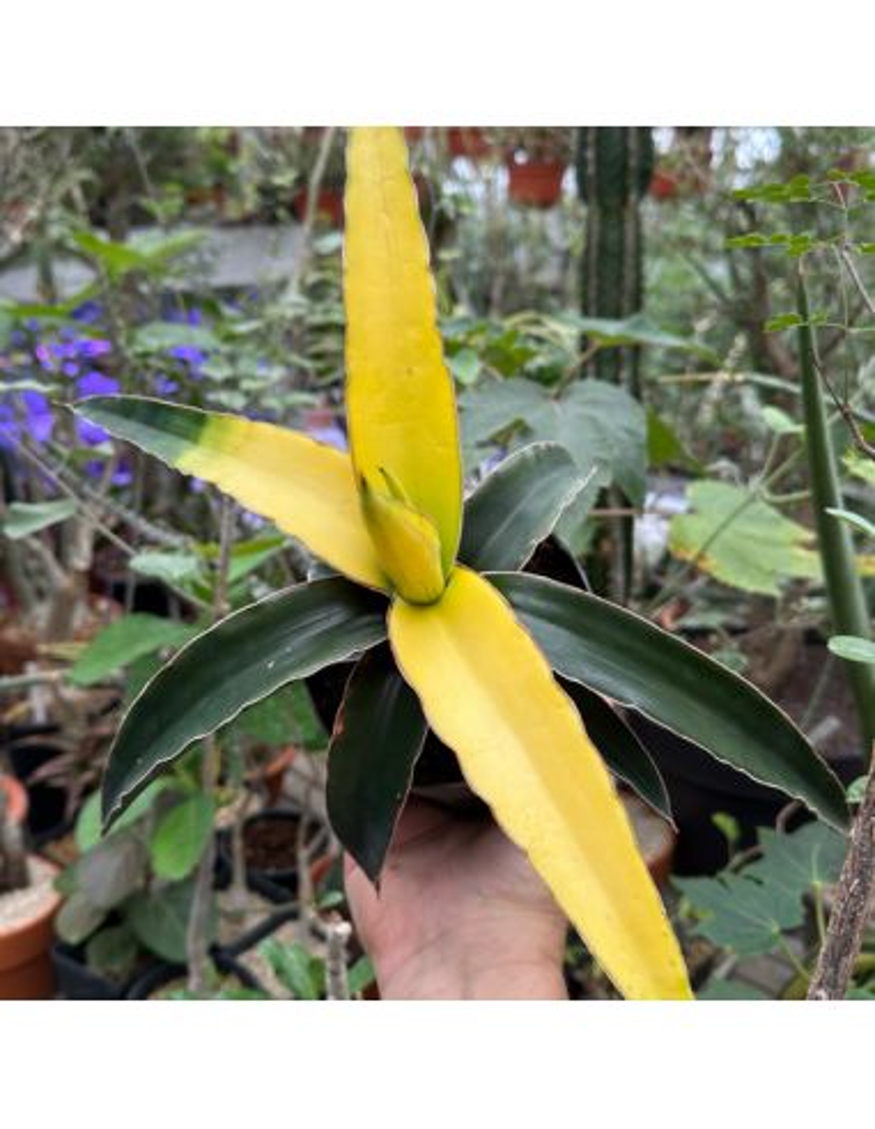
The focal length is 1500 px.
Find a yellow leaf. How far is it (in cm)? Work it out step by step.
Position in the image: (396, 340)
Opposite edges: (368, 129), (446, 574)
Size in the image = sqrt((446 - 368)^2 + (574 - 129)^2) = 452 px
Physical size: about 18.8 cm
Distance from the camera = focal length * physical size / size in the image = 1500 * 18.8 / 452 = 62.4 cm
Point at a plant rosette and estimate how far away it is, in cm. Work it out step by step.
Position in the image: (444, 618)
Opposite edges: (347, 157), (685, 997)
Size in the image = sqrt((685 - 347)^2 + (997 - 157)^2) = 905 px
Physical size: about 37.1 cm
Distance from the camera = focal length * physical size / size in the image = 1500 * 37.1 / 905 = 61.5 cm
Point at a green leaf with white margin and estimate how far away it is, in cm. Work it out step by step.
Position in the image: (671, 689)
Opposite edges: (492, 574), (846, 804)
Size in the image = sqrt((846 - 492)^2 + (804 - 574)^2) = 422 px
Physical size: about 16.8 cm
Distance from the camera = focal length * physical size / size in the image = 1500 * 16.8 / 422 = 59.7 cm
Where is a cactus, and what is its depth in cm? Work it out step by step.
Position in the image: (614, 283)
Opposite edges: (609, 127), (618, 600)
Size in the image = sqrt((618 - 609)^2 + (600 - 127)^2) = 473 px
Physical size: about 37.6 cm
Distance from the camera = focal length * physical size / size in the image = 1500 * 37.6 / 473 = 119.2 cm
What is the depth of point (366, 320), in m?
0.622
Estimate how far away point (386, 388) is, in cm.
62.5
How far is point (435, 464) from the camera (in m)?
0.632
